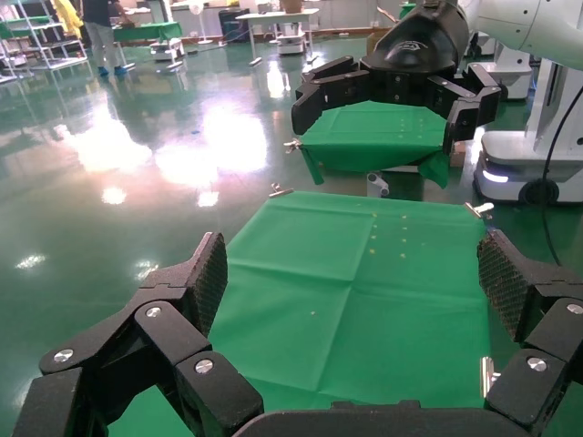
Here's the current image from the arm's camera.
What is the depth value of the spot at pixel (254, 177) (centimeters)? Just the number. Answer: 312.9
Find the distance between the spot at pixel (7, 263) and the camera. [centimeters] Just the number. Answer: 235.9
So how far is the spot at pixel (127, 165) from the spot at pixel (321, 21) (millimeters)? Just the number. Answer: 5220
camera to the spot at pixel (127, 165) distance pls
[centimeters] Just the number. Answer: 343.4
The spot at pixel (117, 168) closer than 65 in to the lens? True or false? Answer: false
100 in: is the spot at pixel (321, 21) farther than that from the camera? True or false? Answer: true
